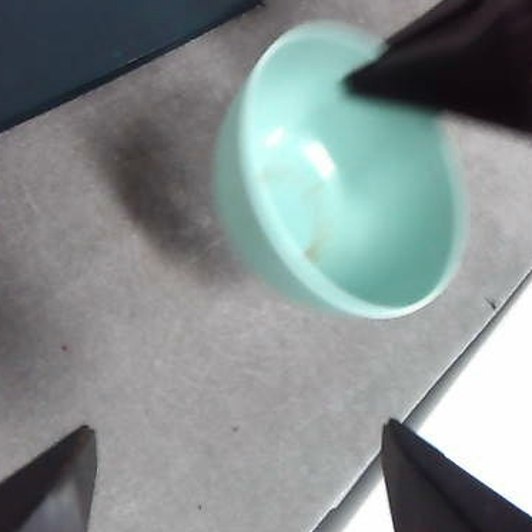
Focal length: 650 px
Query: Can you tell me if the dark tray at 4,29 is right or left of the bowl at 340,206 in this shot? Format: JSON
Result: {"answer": "left"}
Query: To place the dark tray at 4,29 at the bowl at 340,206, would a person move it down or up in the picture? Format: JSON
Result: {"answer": "down"}
